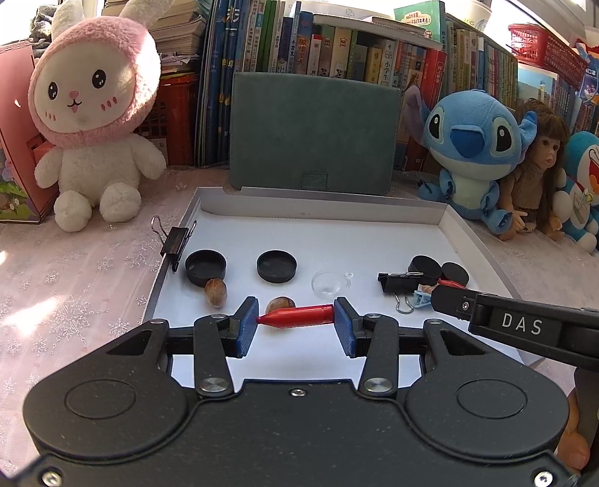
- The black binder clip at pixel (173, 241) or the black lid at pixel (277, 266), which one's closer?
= black binder clip
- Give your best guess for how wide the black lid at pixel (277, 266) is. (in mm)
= 34
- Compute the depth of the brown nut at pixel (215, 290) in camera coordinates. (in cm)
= 19.3
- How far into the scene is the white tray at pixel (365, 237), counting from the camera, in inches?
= 11.4
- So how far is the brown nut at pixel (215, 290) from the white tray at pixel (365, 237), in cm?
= 16.7
